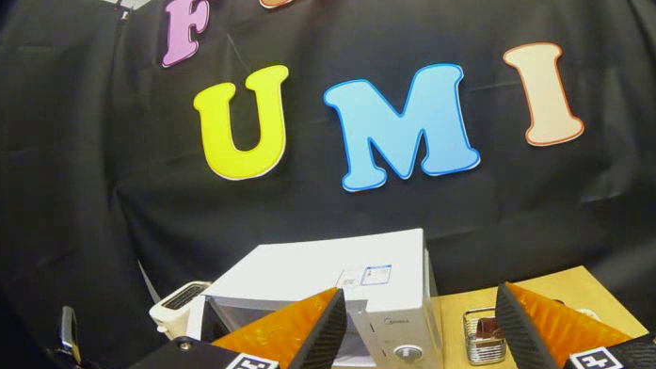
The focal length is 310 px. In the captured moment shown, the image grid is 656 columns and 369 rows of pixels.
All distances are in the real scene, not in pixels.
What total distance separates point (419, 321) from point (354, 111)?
0.543m

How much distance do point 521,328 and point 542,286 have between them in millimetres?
668

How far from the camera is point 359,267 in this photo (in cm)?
50.9

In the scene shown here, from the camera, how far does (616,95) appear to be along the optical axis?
0.473 m

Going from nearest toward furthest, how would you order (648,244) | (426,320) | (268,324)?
(268,324) → (426,320) → (648,244)

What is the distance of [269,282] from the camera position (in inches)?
20.42

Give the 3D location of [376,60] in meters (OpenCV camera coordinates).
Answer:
(0.105, -0.341, 0.673)

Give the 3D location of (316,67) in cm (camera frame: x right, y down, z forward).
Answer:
(-4.3, -33.1, 71.6)

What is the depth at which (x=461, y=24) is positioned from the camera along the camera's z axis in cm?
59.7

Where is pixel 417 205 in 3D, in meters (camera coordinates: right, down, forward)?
(0.212, 0.059, 0.699)

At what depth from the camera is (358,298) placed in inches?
15.96

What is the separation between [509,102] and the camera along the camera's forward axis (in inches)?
23.27

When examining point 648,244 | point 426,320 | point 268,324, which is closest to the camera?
point 268,324

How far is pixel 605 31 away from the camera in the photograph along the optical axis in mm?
443

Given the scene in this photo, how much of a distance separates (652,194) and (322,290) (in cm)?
87.6

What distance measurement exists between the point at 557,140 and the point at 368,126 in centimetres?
47.4

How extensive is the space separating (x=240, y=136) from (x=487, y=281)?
778mm

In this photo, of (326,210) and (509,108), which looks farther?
(326,210)

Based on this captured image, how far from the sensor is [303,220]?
2.586 ft

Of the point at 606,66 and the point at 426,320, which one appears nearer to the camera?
the point at 426,320

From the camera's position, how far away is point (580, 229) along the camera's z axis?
559mm

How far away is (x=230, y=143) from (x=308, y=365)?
772 millimetres
